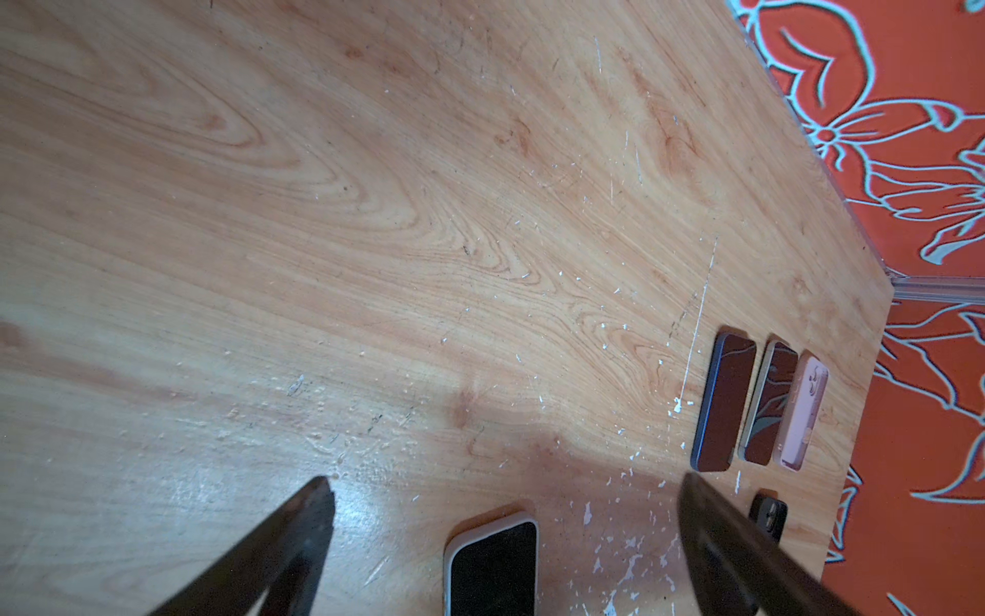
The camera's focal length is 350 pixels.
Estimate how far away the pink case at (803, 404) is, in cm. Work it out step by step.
Real size ≈ 15.3 cm
Edges: (785, 467), (817, 358)
Apparent size = √((817 − 785)² + (467 − 358)²) = 114 px
Distance from the camera = focal length × real size ÷ apparent size = 350 × 15.3 ÷ 114 = 47.0 cm
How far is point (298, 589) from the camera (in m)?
0.08
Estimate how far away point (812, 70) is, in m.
0.41
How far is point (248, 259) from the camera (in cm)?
17.7
